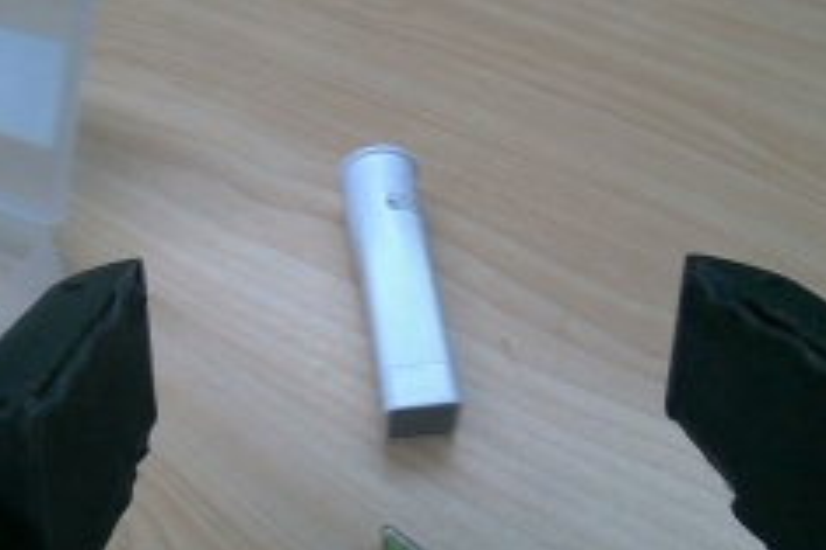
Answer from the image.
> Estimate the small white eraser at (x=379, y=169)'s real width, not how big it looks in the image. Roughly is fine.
2 centimetres.
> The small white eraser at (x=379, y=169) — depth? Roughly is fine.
23 centimetres.
